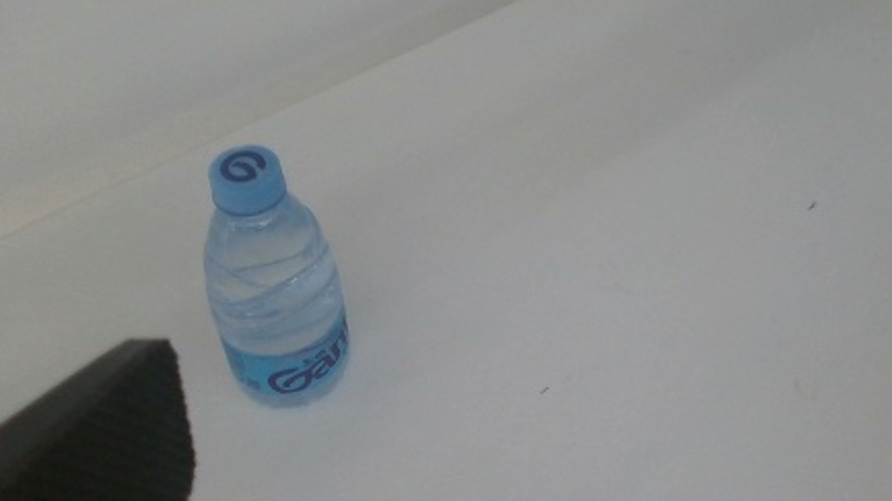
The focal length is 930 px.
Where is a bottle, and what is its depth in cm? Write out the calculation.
Pixel: (272, 273)
Opposite edges: (206, 288), (334, 263)
Span in pixels = √((334 − 206)² + (288 − 263)²) = 130 px
Physical span ≈ 6.1 cm
Distance from the camera = focal length × physical span ÷ span in pixels = 930 × 6.1 ÷ 130 = 43.6 cm
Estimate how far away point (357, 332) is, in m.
0.549
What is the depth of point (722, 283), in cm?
56.7
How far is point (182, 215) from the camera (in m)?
0.612
